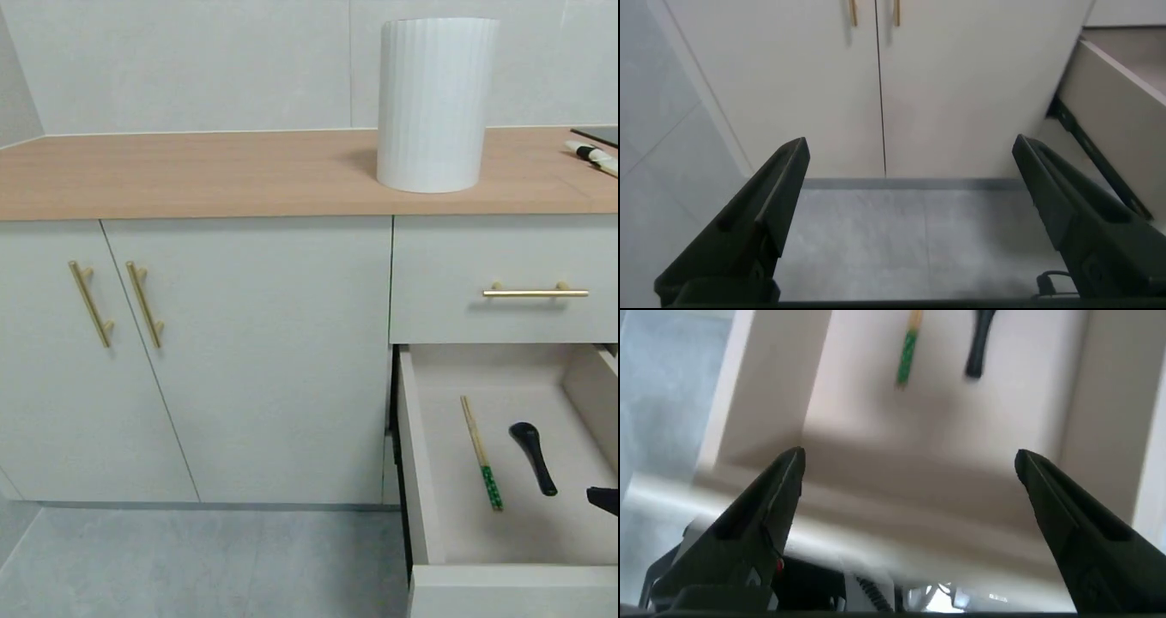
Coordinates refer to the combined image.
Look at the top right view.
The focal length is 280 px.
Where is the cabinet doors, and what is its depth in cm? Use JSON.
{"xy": [962, 86], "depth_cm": 64.6}
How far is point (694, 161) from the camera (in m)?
0.673
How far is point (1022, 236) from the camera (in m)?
0.838
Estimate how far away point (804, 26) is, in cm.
56.0
